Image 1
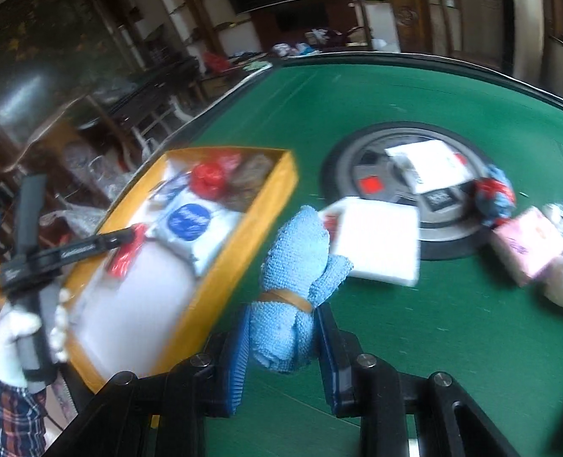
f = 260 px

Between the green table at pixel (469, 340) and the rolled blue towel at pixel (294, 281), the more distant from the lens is the green table.
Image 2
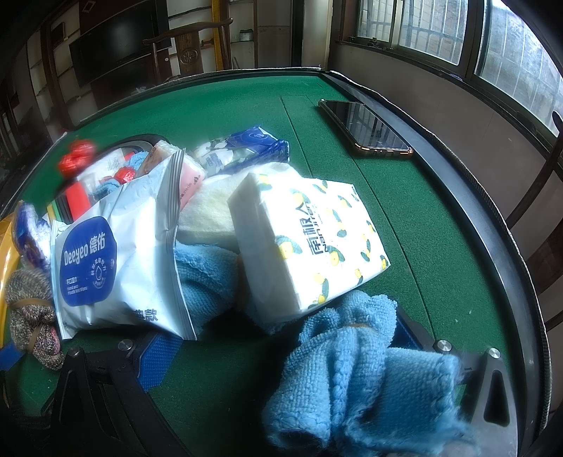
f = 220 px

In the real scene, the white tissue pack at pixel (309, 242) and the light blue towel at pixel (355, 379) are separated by 5.3 cm, point to point.
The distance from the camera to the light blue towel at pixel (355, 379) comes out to 5.7 cm.
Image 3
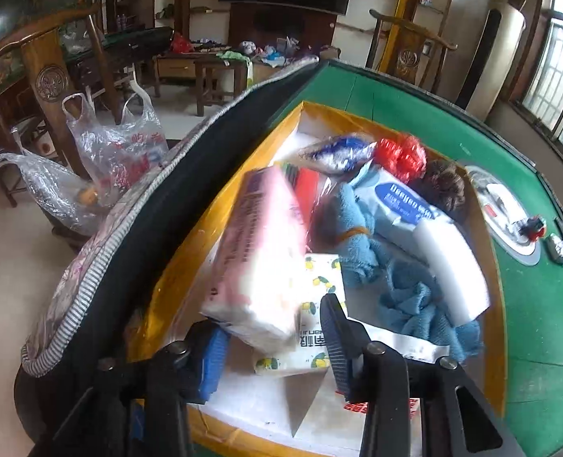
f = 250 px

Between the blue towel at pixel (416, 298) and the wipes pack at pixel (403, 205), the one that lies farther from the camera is the wipes pack.
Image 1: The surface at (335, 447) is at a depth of 13.1 cm.
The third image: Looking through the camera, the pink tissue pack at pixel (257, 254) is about 8.5 cm away.
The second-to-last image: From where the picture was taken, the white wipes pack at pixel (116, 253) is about 7.6 cm away.
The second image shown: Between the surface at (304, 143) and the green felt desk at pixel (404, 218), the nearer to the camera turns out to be the green felt desk at pixel (404, 218).
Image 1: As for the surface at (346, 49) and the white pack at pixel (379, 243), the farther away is the surface at (346, 49).
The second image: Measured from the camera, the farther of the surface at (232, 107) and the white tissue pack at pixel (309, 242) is the surface at (232, 107).
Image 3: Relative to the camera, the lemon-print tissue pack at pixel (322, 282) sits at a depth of 14.1 cm.
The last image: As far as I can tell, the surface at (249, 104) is 31.0 cm from the camera.
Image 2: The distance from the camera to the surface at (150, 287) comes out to 7.8 cm.
